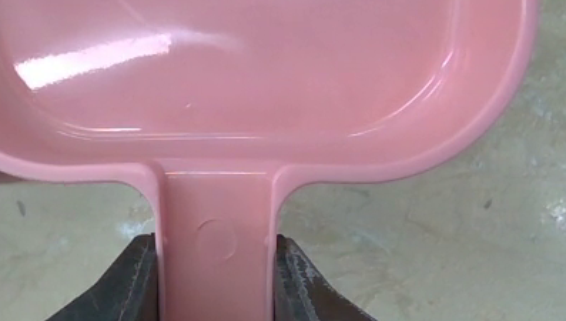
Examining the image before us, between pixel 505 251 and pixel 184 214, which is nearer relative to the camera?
pixel 184 214

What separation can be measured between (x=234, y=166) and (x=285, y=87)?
32mm

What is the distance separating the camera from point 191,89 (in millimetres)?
150

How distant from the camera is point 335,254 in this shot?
1.265 ft

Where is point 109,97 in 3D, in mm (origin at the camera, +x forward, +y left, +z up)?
(148, 43, 15)

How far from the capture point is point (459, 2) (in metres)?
0.154

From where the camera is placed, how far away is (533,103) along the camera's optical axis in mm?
359

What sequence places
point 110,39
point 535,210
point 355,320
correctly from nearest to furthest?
1. point 355,320
2. point 110,39
3. point 535,210

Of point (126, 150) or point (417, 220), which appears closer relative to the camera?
point (126, 150)

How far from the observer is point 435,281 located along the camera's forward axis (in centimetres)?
36.1

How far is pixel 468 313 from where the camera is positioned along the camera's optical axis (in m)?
0.352

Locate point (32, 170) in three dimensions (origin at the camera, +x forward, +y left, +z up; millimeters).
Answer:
(123, 52, -2)

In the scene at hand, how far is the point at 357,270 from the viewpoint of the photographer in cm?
37.9

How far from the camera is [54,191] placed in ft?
1.570

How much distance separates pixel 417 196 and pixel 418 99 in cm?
22.6

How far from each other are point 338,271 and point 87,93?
26.3 cm

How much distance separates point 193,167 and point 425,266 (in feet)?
0.866

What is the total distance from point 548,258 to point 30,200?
0.376m

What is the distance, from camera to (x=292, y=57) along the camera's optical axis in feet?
0.500

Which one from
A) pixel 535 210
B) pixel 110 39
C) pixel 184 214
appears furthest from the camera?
pixel 535 210

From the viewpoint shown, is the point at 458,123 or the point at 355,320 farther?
the point at 458,123

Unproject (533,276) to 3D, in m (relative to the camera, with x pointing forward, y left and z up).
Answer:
(0.344, -0.133, -0.062)

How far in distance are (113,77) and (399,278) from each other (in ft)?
0.860
